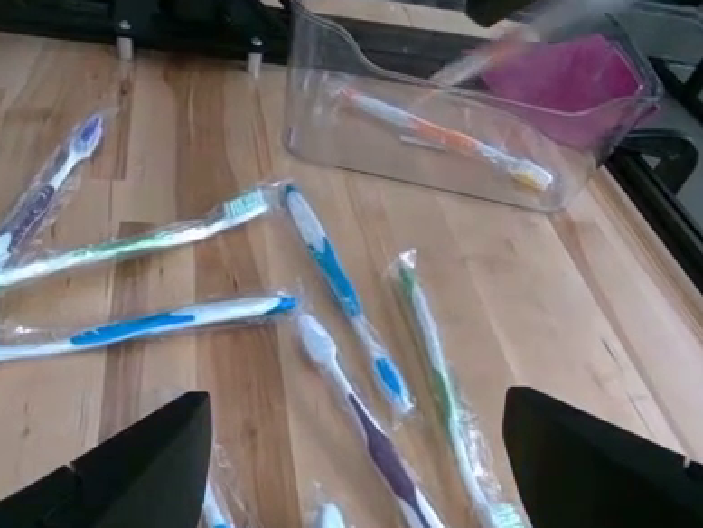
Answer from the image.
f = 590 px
**Question:** How far off are the gripper fingertips from the scattered toothbrushes near [102, 335]? Give it in inches. Just the number.
**Answer:** 8.6

